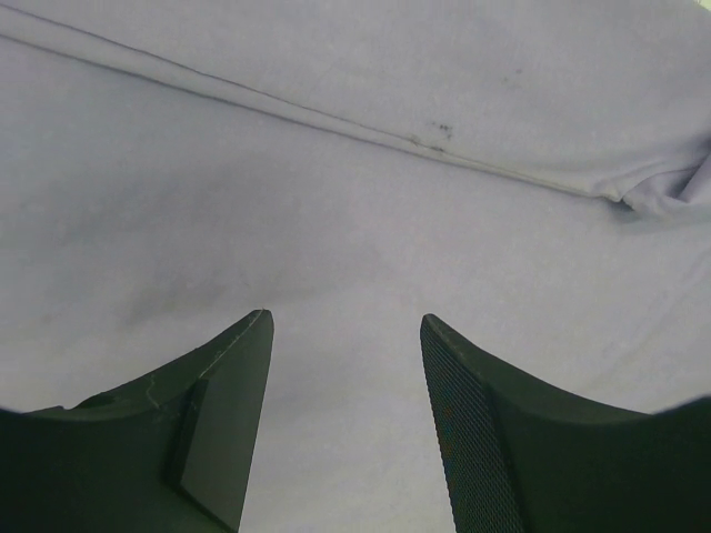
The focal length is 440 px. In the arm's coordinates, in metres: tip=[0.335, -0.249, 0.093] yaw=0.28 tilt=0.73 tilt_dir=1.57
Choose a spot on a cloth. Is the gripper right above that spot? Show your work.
Cloth: pixel (573, 97)
Going straight down, the gripper lands at: (308, 279)
Gap right in the picture ≈ 0.137 m
Gap up in the picture ≈ 0.094 m
Picture right, in the arm's axes = (cos(yaw), sin(yaw)) = (cos(0.28), sin(0.28)) = (0.961, 0.276)
Picture up, in the arm's axes = (-sin(yaw), cos(yaw)) = (-0.276, 0.961)
Move = gap right * picture right + gap up * picture up = 0.137 * (0.961, 0.276) + 0.094 * (-0.276, 0.961) = (0.106, 0.128) m
Target = tip + move = (0.335, -0.249) + (0.106, 0.128) = (0.441, -0.121) m
Distance to move = sqrt(0.106^2 + 0.128^2) = 0.166 m
Lined up (within 0.02 m)? 0.166 >= 0.02, so no
